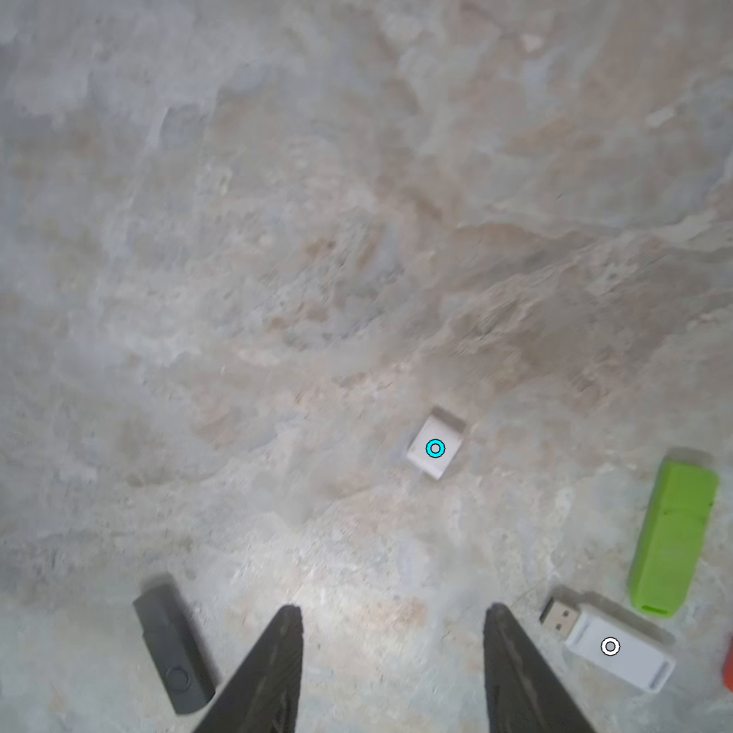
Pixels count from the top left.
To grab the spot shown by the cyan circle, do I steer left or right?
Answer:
right
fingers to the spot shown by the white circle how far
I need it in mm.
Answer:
roughly 130 millimeters
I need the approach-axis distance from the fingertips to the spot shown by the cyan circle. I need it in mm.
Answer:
roughly 81 millimeters
